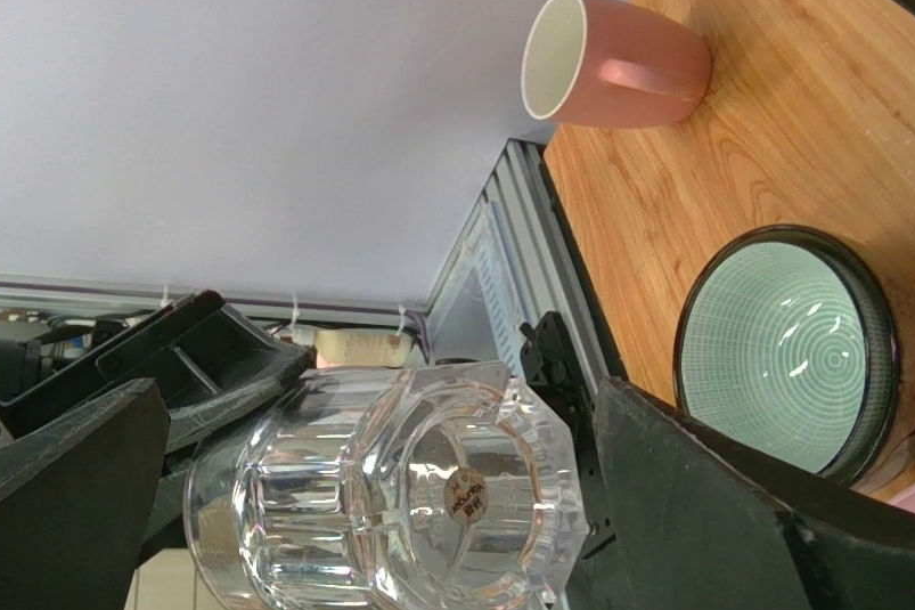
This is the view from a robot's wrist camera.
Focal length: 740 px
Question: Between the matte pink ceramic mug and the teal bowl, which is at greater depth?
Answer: the matte pink ceramic mug

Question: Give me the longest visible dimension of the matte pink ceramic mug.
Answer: 12.2 cm

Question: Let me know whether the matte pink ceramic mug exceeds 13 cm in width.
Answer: no

